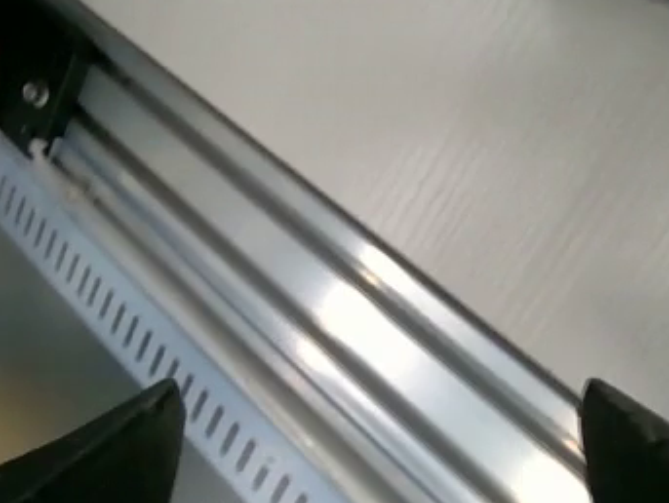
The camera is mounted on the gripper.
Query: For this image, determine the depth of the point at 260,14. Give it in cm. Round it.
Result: 32 centimeters
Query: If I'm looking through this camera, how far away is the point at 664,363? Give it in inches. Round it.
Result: 9 inches
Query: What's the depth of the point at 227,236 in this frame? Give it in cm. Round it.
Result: 33 centimeters
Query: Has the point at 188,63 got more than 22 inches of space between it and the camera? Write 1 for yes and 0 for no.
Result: 0
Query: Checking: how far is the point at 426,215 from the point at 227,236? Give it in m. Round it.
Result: 0.10 meters
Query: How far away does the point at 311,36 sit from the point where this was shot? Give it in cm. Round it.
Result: 30 centimeters
